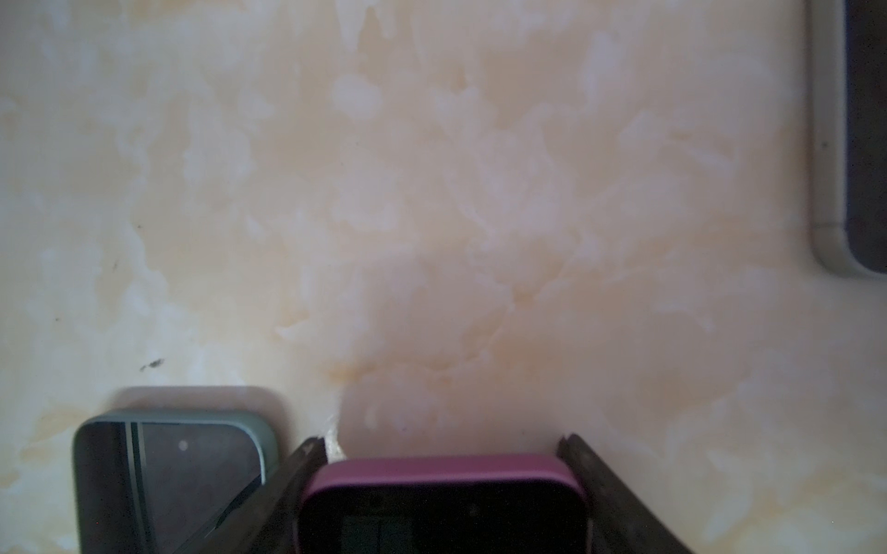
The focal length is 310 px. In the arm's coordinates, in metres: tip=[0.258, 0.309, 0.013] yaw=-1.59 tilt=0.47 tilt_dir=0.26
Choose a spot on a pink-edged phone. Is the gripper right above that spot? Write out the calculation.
Pink-edged phone: pixel (392, 518)
Spot straight below the gripper: (437, 455)
Error right in the picture ≈ -0.009 m
Error up in the picture ≈ -0.006 m
Picture right, in the arm's axes = (cos(yaw), sin(yaw)) = (cos(-1.59), sin(-1.59)) = (-0.019, -1.000)
Picture up, in the arm's axes = (-sin(yaw), cos(yaw)) = (1.000, -0.019)
Move = error right * picture right + error up * picture up = -0.009 * (-0.019, -1.000) + (-0.006) * (1.000, -0.019) = (-0.006, 0.009) m
New position = tip + move = (0.258, 0.309) + (-0.006, 0.009) = (0.252, 0.318) m
Distance to move = sqrt((-0.006)^2 + 0.009^2) = 0.011 m
Lined up (within 0.02 m)? 0.011 < 0.02, so yes
